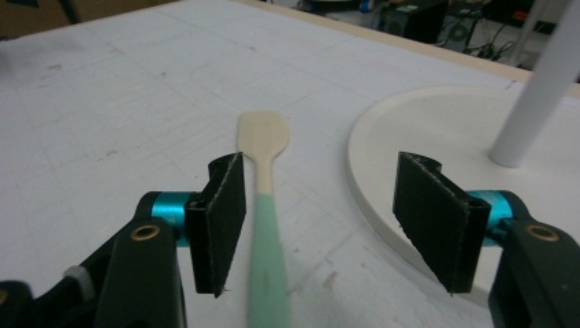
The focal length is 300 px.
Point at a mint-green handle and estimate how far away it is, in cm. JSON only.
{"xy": [268, 297], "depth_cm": 14.6}
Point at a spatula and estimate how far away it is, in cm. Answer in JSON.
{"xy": [263, 129], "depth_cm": 25.4}
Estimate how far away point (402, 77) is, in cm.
31.4
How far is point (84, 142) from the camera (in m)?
0.252
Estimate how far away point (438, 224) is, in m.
0.080
